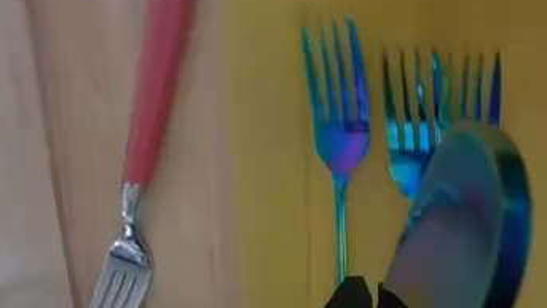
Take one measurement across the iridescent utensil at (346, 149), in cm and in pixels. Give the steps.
True size ≈ 2.1 cm
Endpoints: (319, 153), (367, 147)
Size in pixels = sqrt((367 - 319)^2 + (153 - 147)^2) = 48 px
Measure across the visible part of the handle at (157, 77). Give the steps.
True size ≈ 1.8 cm
Endpoints: (137, 74), (176, 81)
Size in pixels = sqrt((176 - 137)^2 + (81 - 74)^2) = 40 px
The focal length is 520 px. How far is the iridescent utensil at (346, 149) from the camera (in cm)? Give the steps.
Distance from the camera = focal length * true size / size in pixels = 520 * 2.1 / 48 = 22.8 cm
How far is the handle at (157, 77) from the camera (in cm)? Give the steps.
Distance from the camera = focal length * true size / size in pixels = 520 * 1.8 / 40 = 23.4 cm
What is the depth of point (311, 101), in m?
0.226
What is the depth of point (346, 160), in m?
0.228
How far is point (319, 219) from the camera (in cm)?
24.6
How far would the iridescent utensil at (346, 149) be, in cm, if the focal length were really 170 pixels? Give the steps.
Distance from the camera = focal length * true size / size in pixels = 170 * 2.1 / 48 = 7.4 cm
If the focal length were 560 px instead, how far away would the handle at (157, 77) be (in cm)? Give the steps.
Distance from the camera = focal length * true size / size in pixels = 560 * 1.8 / 40 = 25.2 cm
